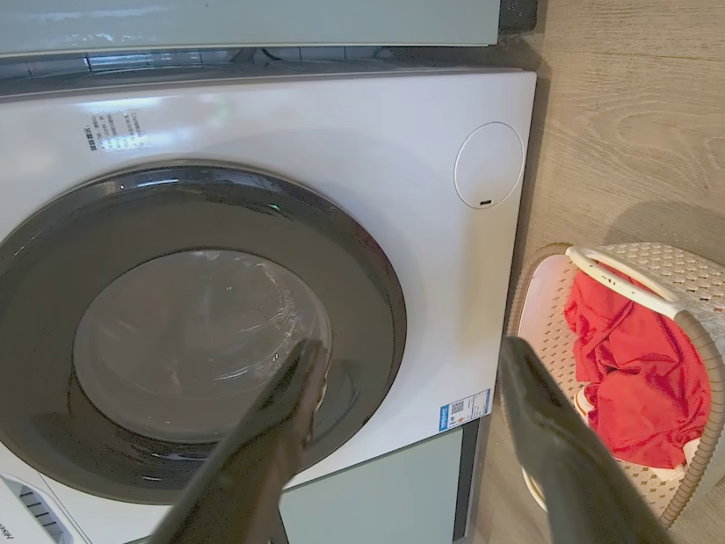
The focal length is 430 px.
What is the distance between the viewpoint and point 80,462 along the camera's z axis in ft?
1.753

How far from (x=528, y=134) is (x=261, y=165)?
35.2 cm

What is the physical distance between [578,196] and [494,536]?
85.5 cm

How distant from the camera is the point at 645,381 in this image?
39.8 cm

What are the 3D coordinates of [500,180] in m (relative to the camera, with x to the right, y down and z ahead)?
(0.190, -0.127, 0.586)

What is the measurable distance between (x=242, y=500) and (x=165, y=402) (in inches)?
22.93

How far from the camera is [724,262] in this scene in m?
0.373

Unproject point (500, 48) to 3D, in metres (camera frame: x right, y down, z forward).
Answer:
(0.185, -0.302, 0.569)

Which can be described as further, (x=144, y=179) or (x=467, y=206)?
(x=467, y=206)

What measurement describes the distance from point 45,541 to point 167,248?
487mm

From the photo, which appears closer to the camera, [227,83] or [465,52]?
[227,83]

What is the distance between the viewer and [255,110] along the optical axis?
17.99 inches

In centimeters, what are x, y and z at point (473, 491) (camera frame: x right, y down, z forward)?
(26.7, 53.4, 101.7)

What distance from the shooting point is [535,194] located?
24.48 inches

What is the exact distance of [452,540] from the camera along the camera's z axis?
1032 millimetres

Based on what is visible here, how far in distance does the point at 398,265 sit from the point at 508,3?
0.349 metres

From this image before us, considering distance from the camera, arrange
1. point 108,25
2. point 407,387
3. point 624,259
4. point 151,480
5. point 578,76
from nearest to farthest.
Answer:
point 624,259
point 108,25
point 578,76
point 151,480
point 407,387

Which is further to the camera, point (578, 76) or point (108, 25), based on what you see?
point (578, 76)

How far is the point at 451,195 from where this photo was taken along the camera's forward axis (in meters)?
0.571

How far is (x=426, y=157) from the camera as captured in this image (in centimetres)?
53.6

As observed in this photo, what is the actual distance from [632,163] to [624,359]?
0.218 metres

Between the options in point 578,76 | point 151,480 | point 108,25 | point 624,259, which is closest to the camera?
point 624,259

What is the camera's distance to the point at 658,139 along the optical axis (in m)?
0.421
